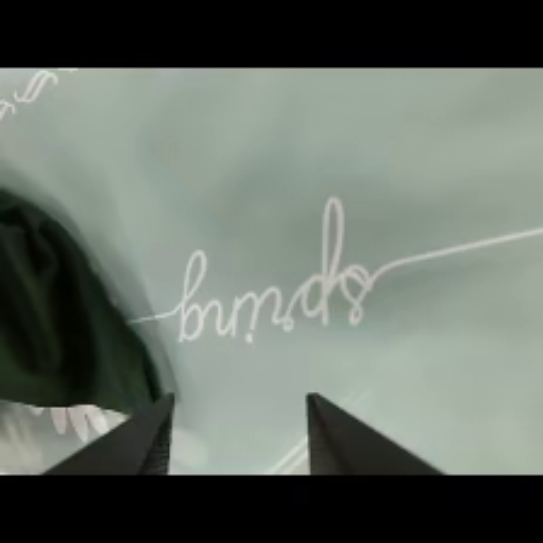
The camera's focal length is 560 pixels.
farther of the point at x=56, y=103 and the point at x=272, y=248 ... the point at x=56, y=103
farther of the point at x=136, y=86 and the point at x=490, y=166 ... the point at x=136, y=86
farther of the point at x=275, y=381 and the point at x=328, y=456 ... the point at x=275, y=381
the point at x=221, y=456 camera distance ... 27.6cm
